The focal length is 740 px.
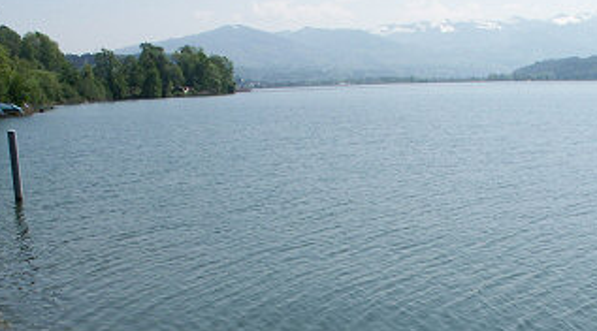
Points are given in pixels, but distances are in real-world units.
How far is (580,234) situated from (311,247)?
7314mm

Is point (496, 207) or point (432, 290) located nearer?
point (432, 290)

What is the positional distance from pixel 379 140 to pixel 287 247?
116 ft

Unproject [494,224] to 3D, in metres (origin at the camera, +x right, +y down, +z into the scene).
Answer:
(5.62, 1.70, 20.88)

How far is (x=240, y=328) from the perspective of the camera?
13.0m

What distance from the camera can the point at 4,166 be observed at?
4081 cm

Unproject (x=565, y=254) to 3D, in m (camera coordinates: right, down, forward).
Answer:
(6.39, 2.13, 17.18)

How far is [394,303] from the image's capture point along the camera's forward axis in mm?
13942

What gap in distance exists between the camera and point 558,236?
1921 centimetres

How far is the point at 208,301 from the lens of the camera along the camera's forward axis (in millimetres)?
14498

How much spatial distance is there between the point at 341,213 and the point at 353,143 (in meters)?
27.5

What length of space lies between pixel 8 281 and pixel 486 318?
34.5ft

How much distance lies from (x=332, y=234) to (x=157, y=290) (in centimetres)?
613

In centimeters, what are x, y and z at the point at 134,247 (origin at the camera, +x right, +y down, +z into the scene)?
(-415, 211, 1943)

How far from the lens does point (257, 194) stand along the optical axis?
27754 millimetres

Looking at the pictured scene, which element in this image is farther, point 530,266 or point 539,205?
point 539,205

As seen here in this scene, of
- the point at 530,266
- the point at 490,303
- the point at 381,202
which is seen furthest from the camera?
the point at 381,202

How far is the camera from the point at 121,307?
1440 cm

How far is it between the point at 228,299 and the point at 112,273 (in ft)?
12.0

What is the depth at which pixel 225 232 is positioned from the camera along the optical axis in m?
20.9

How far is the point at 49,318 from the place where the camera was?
13.9 metres

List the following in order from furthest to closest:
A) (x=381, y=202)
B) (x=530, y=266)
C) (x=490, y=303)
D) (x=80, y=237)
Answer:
1. (x=381, y=202)
2. (x=80, y=237)
3. (x=530, y=266)
4. (x=490, y=303)
